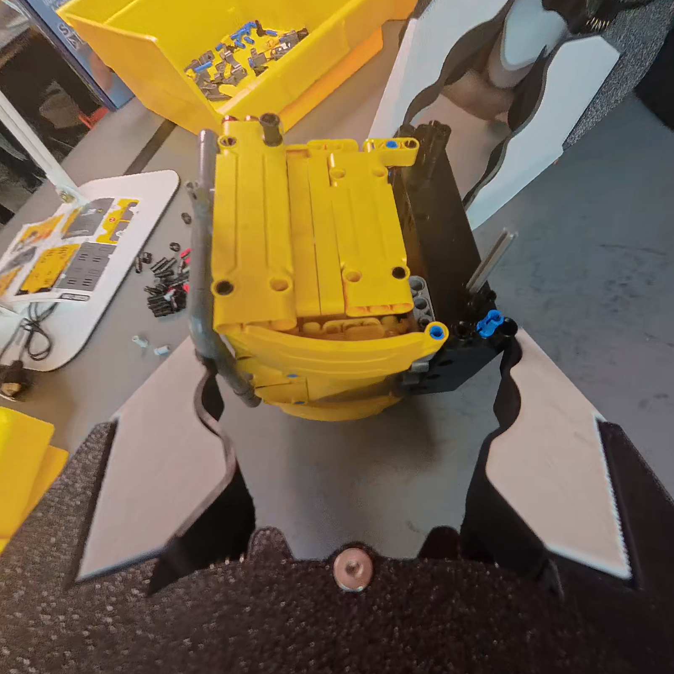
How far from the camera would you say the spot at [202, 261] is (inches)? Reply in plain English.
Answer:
From the viewpoint of this photo, the spot at [202, 261] is 4.3 in away.
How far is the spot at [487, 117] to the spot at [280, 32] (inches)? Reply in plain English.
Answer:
Taking depth into account, the spot at [487, 117] and the spot at [280, 32] are 14.5 in apart.
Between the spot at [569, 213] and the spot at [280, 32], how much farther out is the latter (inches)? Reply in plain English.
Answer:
The extra depth of the spot at [280, 32] over the spot at [569, 213] is 10.1 in.
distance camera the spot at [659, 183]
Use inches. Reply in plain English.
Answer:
The spot at [659, 183] has a depth from the camera of 7.2 in.
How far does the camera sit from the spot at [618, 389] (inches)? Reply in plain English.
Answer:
Along the camera's viewing axis, the spot at [618, 389] is 5.6 in out.
